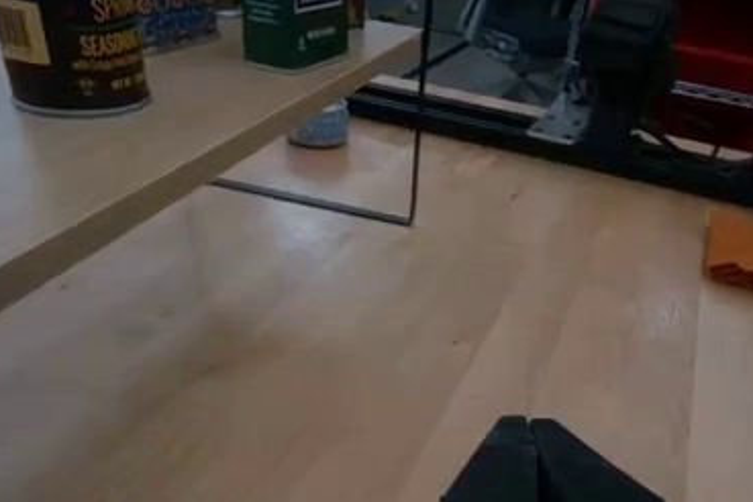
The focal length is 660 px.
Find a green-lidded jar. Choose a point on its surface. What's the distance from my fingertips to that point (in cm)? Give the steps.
Where the fingertips would meet: at (535, 455), depth ≈ 11.0 cm
Green-lidded jar: at (294, 5), depth ≈ 30.5 cm
Ahead = object depth - fingertip depth = 30.5 - 11.0 = 19.5 cm
Right of the fingertips ≈ -9.3 cm
Down from the fingertips ≈ -17.4 cm
Straight-line distance = √(ahead² + right² + down²) = √(19.5² + (-9.3)² + (-17.4)²) = 27.7 cm
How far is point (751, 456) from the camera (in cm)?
34.6
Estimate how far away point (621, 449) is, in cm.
33.8
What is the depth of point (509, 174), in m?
0.626
